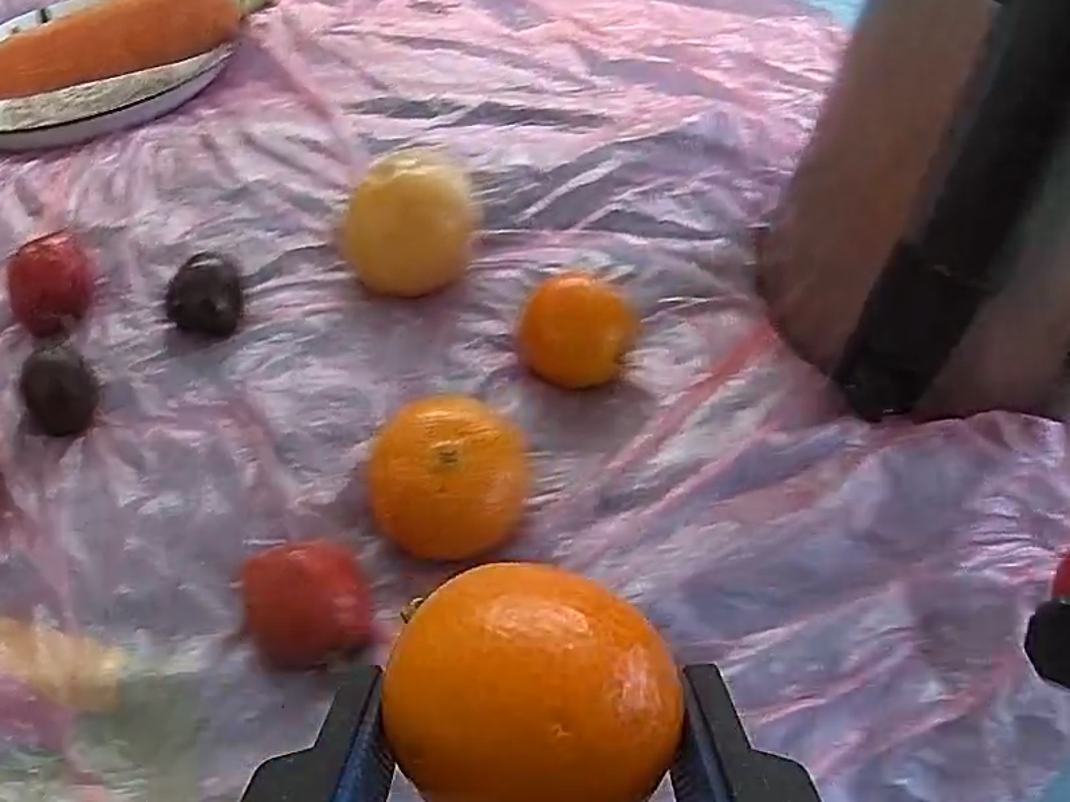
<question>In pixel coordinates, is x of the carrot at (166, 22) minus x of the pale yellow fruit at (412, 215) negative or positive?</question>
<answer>negative</answer>
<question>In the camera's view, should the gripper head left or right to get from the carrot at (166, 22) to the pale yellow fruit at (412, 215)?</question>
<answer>right</answer>
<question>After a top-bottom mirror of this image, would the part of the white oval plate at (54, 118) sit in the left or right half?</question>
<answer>left</answer>
